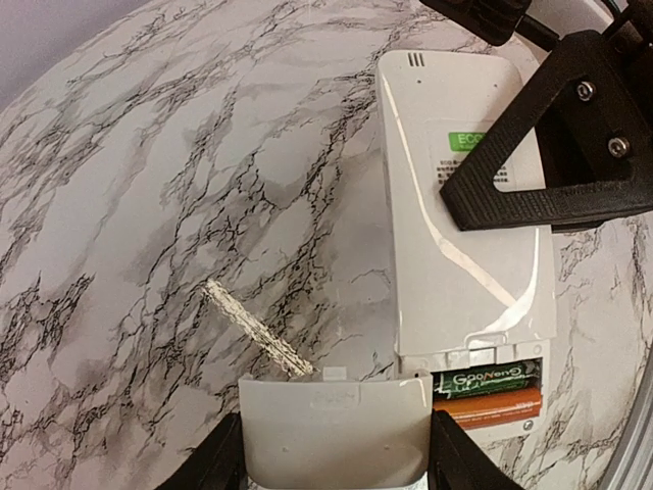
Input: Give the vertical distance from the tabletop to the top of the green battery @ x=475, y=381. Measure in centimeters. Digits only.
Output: 10.3
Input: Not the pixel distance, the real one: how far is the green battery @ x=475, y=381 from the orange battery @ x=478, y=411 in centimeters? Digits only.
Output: 1.0
